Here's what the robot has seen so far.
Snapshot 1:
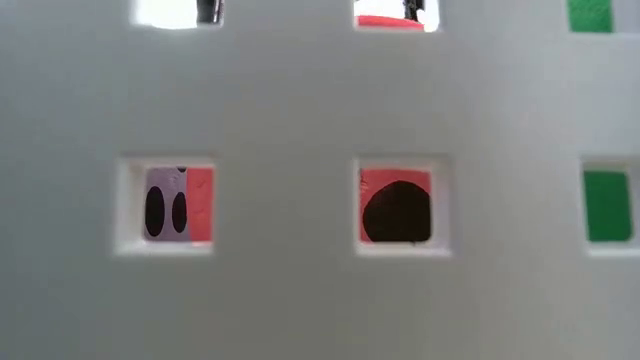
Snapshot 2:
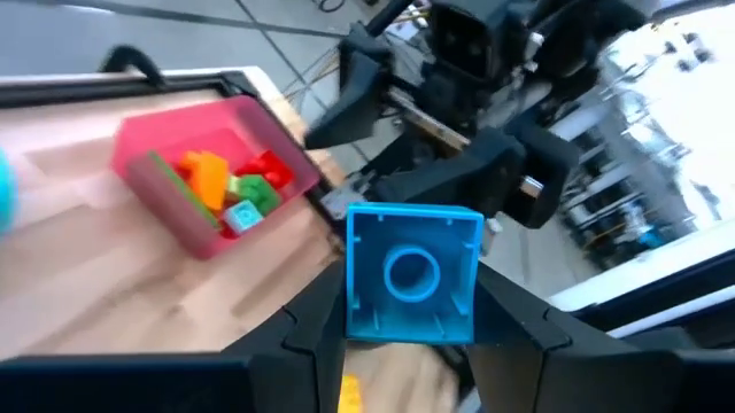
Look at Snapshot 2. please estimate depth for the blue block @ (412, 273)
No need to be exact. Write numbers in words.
ten centimetres

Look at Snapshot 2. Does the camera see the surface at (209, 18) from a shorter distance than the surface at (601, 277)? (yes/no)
yes

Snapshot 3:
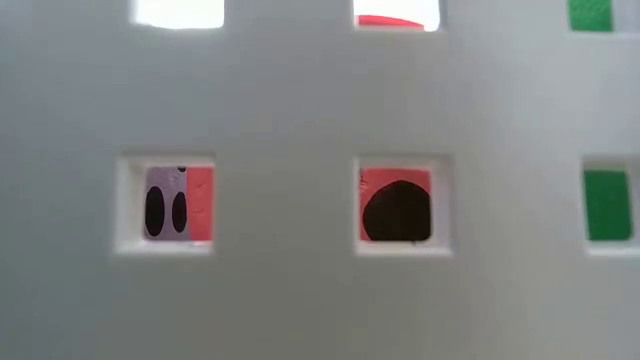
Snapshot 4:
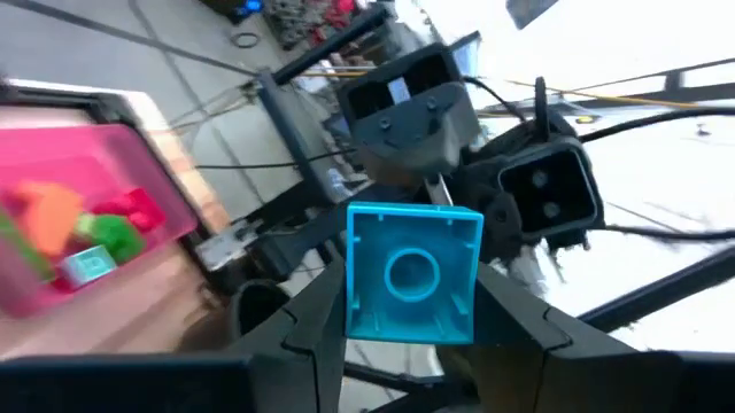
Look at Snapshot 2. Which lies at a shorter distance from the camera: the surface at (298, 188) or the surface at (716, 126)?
the surface at (298, 188)

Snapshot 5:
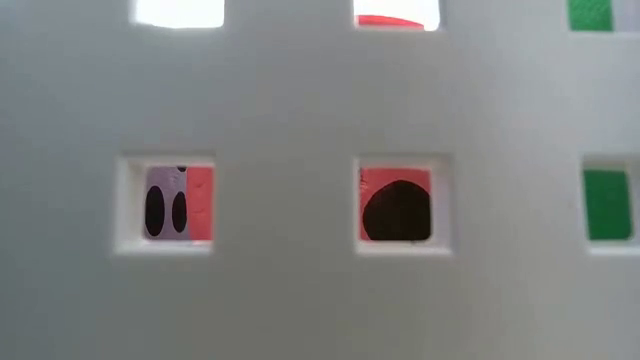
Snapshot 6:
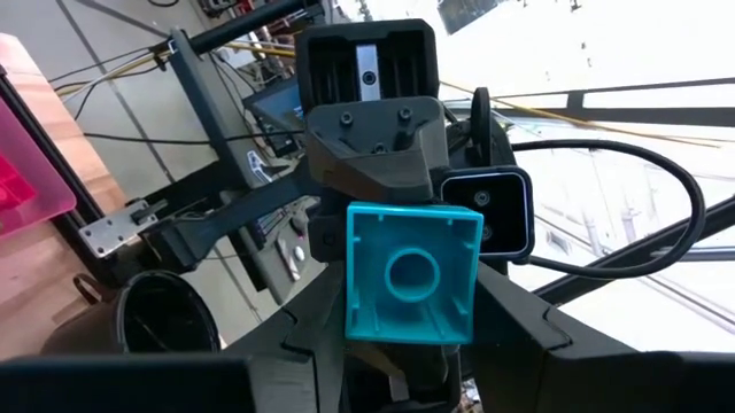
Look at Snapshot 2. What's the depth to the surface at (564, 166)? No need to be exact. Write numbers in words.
twenty centimetres

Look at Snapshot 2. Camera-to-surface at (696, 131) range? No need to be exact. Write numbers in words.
four hundred sixteen centimetres

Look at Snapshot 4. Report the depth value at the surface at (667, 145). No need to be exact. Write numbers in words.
two hundred eighty-eight centimetres

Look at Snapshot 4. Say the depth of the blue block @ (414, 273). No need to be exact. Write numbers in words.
ten centimetres

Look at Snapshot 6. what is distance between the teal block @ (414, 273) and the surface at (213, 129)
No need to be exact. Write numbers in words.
ninety-eight centimetres

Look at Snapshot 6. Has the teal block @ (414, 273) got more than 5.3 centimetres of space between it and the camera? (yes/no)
yes

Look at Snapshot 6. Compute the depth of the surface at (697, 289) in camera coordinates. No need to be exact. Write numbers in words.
two hundred fifteen centimetres

